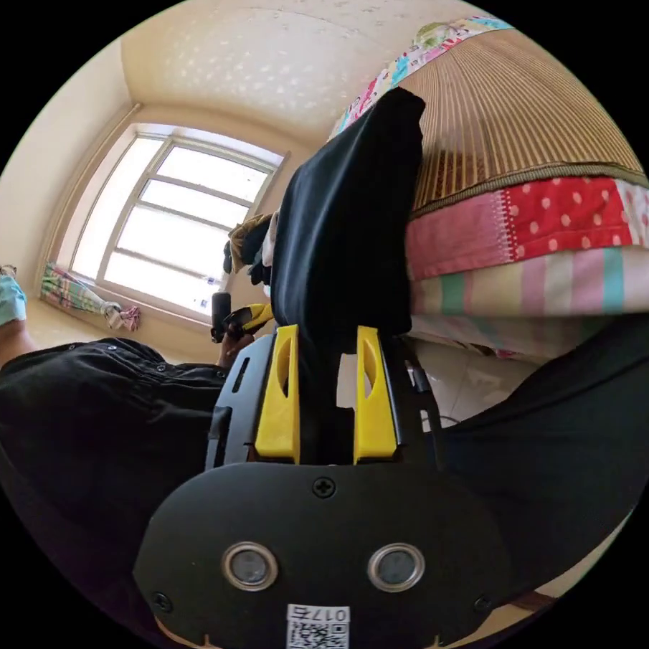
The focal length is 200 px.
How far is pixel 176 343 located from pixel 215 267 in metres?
0.809

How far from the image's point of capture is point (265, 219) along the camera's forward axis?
0.906 meters

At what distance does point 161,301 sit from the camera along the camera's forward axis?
153.5 centimetres

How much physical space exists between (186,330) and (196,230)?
0.990 metres

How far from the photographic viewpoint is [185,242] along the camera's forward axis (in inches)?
63.28

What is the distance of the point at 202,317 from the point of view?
1.691 m

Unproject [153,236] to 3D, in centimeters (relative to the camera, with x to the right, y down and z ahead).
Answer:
(-170.4, -90.3, 146.4)

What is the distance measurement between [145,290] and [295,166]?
6.328 ft

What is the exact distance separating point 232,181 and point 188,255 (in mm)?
920

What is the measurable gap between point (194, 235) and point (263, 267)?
132.6 cm

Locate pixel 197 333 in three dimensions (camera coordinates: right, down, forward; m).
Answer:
(-1.161, 0.076, 1.626)

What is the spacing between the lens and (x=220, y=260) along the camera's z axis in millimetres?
1760

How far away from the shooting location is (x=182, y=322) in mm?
1561

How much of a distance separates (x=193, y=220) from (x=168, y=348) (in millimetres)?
1266

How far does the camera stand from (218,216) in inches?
66.89

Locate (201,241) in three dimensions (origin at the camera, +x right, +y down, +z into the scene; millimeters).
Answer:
(-1204, -826, 1667)

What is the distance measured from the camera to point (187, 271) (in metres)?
1.634

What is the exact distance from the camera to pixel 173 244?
1566 mm
